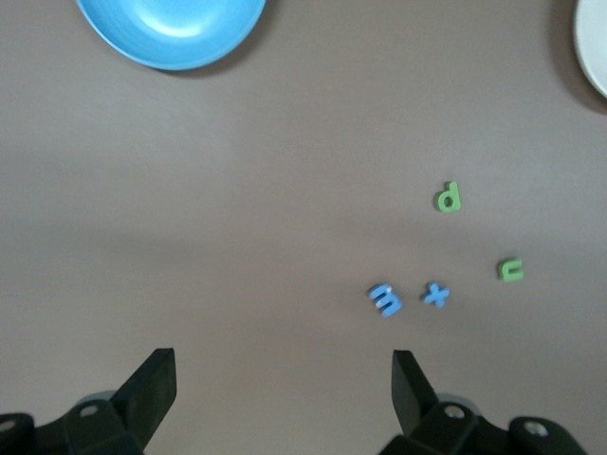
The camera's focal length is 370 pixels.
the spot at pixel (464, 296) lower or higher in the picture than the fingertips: higher
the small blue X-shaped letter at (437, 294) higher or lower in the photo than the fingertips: higher
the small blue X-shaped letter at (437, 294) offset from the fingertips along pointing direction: 26.6cm
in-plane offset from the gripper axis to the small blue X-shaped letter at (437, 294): 16.4cm to the right; 3.5cm down
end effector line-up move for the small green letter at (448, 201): 17.2cm to the right; 7.4cm up
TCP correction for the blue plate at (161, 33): 14.2cm to the left; 25.0cm up
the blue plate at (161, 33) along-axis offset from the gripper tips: 24.1cm
